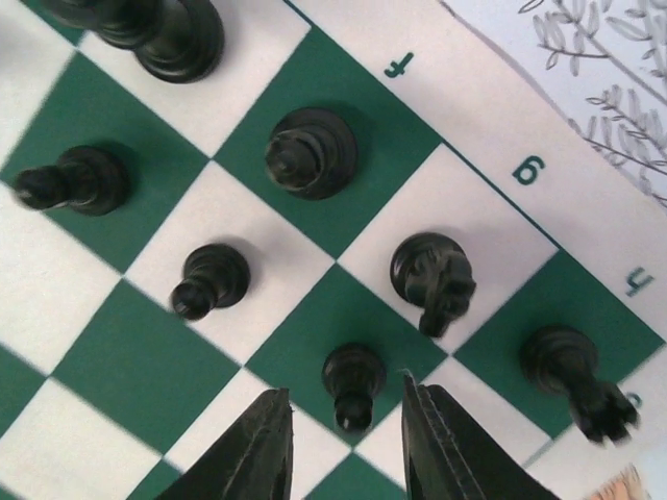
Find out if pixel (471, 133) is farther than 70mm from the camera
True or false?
true
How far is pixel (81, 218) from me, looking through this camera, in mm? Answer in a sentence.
Along the camera's viewing axis, pixel (81, 218) is 109mm out.
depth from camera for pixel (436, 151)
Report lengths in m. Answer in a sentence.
Pixel (436, 151) lies at roughly 0.099m from the camera.
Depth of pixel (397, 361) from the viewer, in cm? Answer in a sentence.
Along the camera's viewing axis, pixel (397, 361) is 11.2cm out.
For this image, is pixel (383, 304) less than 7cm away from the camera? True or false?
false
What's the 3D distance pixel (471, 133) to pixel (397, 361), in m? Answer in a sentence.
The real-world distance between pixel (471, 133) and pixel (397, 361) is approximately 0.057m.
